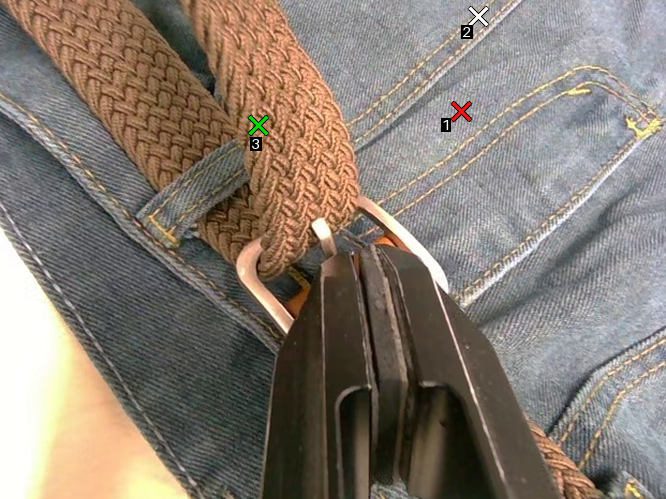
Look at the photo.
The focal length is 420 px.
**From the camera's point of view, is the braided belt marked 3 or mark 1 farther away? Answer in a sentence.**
Of the two, mark 1 and the braided belt marked 3, the farther is mark 1.

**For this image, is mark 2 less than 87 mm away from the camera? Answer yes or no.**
no

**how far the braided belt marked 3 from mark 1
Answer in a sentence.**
The real-world distance between the braided belt marked 3 and mark 1 is approximately 79 mm.

